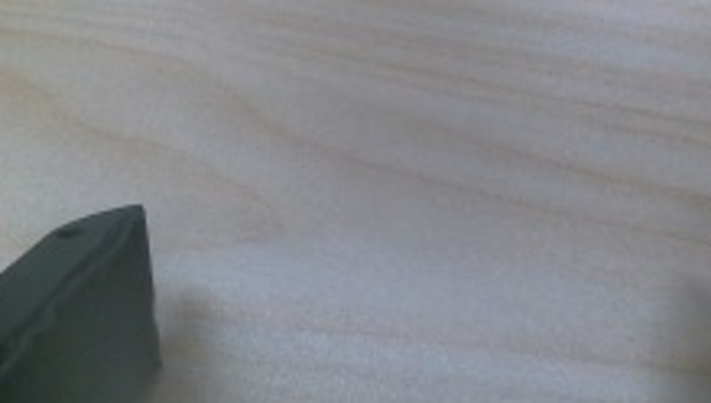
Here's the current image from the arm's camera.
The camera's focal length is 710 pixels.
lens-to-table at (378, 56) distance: 5 inches
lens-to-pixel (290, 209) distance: 4 inches
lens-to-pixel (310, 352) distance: 4 inches
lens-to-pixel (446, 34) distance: 5 inches
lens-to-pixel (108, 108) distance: 5 inches
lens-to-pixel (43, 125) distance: 5 inches
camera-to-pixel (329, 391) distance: 4 inches
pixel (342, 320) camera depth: 4 inches
